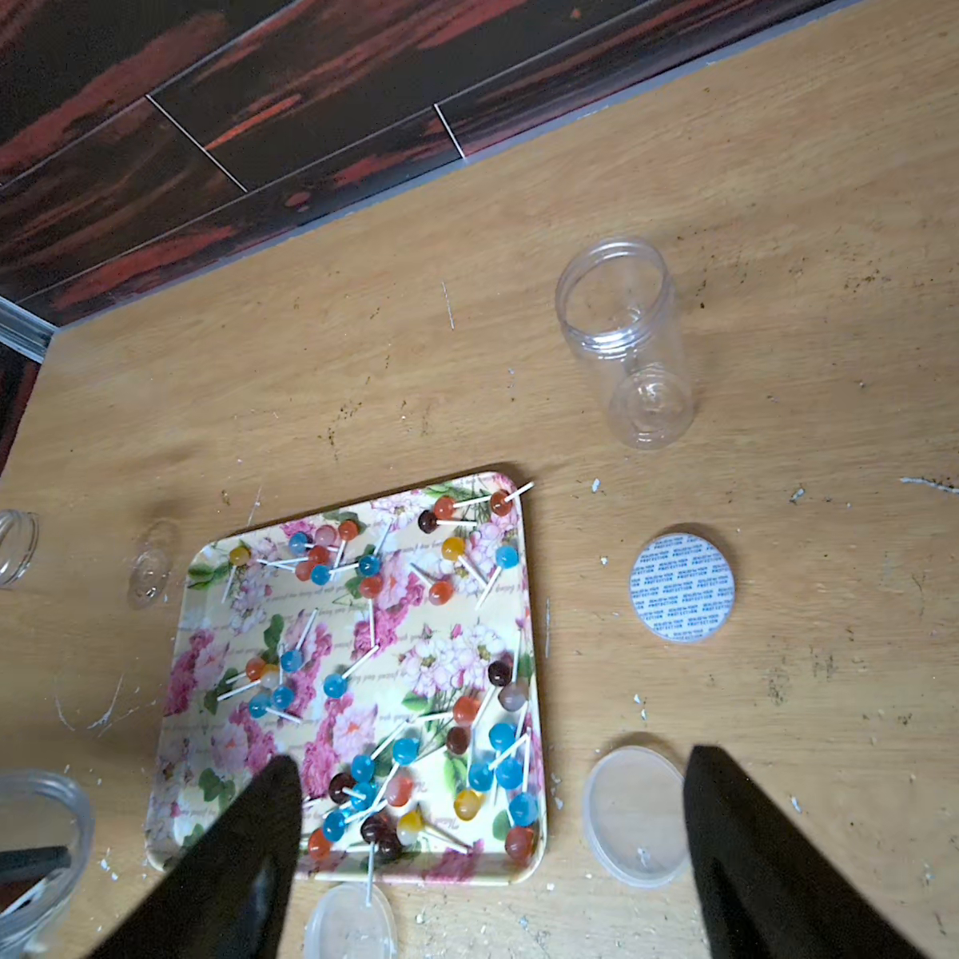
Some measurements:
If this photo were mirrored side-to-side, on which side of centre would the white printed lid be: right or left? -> left
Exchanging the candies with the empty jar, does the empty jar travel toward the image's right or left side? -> left
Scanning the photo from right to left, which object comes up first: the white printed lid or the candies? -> the white printed lid
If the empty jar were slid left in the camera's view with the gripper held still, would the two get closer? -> yes
